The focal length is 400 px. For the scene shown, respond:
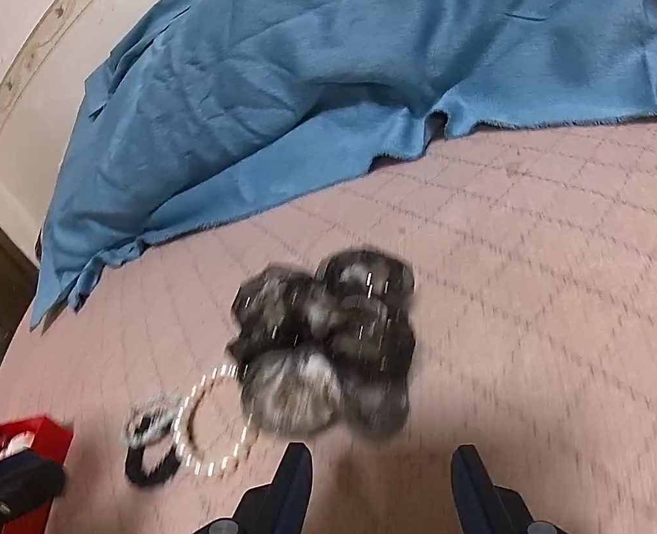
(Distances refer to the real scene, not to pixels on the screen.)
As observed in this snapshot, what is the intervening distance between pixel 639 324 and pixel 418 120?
28.5 cm

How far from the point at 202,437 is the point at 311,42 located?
341 millimetres

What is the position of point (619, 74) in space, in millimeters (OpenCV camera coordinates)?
(234, -184, 247)

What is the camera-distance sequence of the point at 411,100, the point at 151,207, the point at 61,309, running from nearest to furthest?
1. the point at 411,100
2. the point at 151,207
3. the point at 61,309

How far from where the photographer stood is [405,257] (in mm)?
229

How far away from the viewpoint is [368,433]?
15.7 cm

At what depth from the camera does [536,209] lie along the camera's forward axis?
206mm

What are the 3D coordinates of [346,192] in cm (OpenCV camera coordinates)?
(1.3, -6.3, 32.9)

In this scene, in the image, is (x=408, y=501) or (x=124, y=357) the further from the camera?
(x=124, y=357)

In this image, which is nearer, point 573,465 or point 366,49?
point 573,465

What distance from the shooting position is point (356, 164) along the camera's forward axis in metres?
0.356

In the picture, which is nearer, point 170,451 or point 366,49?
point 170,451

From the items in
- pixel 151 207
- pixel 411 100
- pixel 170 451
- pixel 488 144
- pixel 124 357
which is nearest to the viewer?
pixel 170 451

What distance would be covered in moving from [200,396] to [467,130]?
29.3 centimetres

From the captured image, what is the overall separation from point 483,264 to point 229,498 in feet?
0.573

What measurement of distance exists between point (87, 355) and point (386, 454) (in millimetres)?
377

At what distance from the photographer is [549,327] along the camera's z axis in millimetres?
149

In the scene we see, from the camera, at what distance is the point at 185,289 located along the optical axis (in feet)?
1.146

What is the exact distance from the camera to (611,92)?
251 mm

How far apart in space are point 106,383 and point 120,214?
287mm

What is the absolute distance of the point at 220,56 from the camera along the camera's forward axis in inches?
14.55

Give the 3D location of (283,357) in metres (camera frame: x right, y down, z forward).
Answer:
(-0.020, 0.039, 0.169)

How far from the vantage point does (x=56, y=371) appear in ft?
1.348
